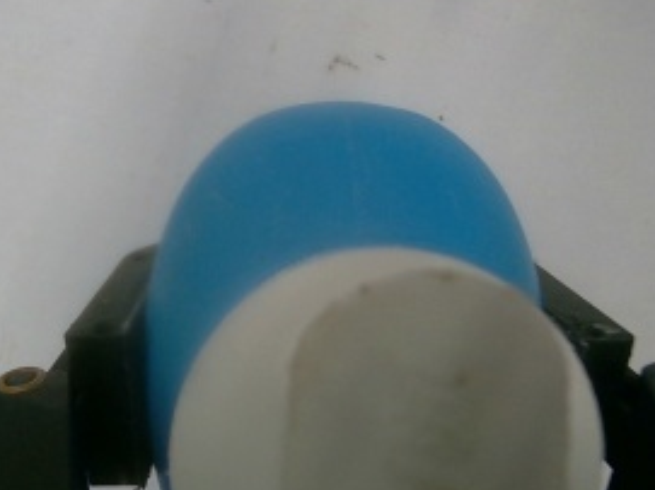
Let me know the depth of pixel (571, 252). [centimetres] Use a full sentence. Pixel (571, 252) sits 26.9 centimeters from the camera.
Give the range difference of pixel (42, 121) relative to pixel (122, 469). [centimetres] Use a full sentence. Compared with pixel (122, 469), pixel (42, 121) is farther from the lens by 17.6 centimeters.
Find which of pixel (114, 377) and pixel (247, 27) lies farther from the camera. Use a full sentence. In this photo, of pixel (114, 377) and pixel (247, 27), the more distant one is pixel (247, 27).
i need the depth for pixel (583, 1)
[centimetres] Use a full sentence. In camera coordinates, pixel (583, 1) has a depth of 26.5 centimeters.
